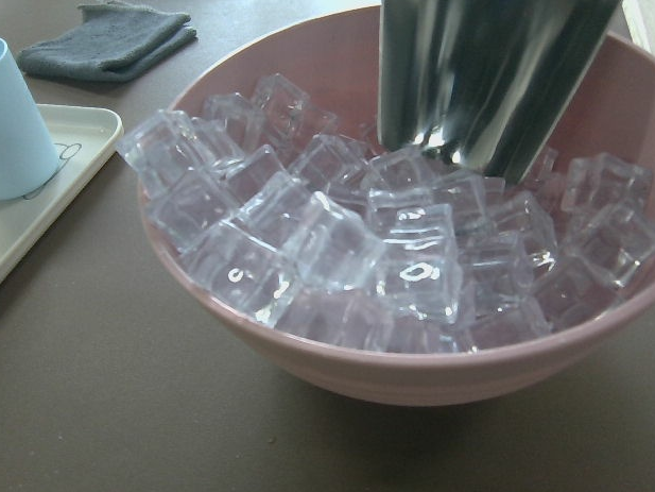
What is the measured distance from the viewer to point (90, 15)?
0.509 m

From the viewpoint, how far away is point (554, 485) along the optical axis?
0.182 m

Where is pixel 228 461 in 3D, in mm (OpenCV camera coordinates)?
(-40, 88, 202)

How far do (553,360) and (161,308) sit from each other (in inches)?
7.71

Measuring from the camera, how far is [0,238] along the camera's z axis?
0.983 ft

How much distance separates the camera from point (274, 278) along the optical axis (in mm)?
163

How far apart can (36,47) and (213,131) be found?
14.25 inches

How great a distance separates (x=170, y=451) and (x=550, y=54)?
21.6cm

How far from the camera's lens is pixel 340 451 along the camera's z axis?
199 mm

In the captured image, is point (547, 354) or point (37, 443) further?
point (37, 443)

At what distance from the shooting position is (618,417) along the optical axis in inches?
7.67

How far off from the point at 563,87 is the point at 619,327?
10.6 centimetres

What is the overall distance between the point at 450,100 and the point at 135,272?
7.44 inches

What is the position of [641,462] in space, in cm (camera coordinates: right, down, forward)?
(11.8, 8.1, 18.3)

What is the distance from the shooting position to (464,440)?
19.6 cm

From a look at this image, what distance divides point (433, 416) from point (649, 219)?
0.109 m

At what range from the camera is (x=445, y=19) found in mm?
188

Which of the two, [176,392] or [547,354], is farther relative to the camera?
[176,392]

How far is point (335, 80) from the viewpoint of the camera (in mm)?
257

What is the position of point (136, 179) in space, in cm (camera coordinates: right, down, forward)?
(-12.8, -4.5, 33.1)

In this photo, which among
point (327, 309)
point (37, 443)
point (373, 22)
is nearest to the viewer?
point (327, 309)

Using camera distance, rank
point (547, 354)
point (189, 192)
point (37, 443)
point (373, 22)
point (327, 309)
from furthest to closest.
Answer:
point (373, 22) → point (37, 443) → point (189, 192) → point (327, 309) → point (547, 354)

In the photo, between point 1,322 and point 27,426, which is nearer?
point 27,426
